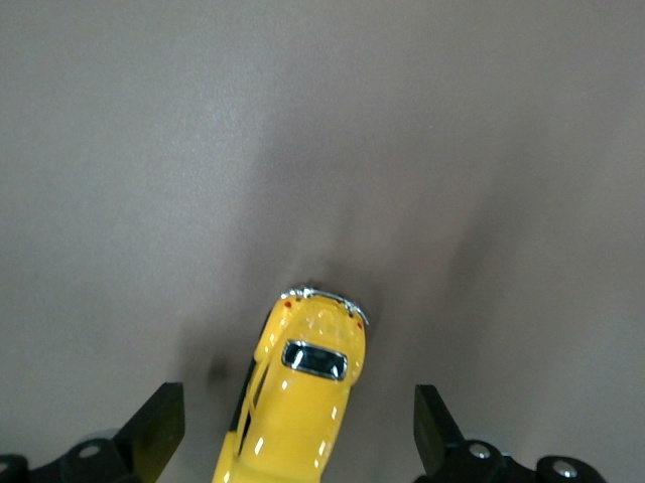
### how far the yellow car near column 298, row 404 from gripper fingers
The gap is 32 millimeters.

